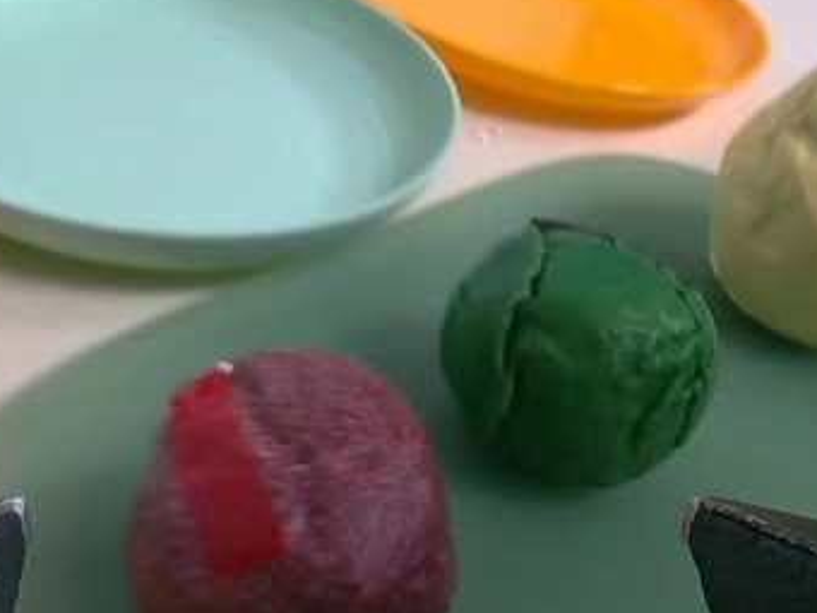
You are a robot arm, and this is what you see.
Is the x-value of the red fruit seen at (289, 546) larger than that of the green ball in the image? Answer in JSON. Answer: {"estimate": "no"}
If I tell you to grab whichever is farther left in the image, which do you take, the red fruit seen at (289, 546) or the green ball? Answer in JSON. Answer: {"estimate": "the red fruit"}
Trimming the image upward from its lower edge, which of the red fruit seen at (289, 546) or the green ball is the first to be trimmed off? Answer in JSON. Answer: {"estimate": "the red fruit"}
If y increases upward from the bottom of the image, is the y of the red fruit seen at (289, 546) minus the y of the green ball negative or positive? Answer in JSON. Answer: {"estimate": "negative"}
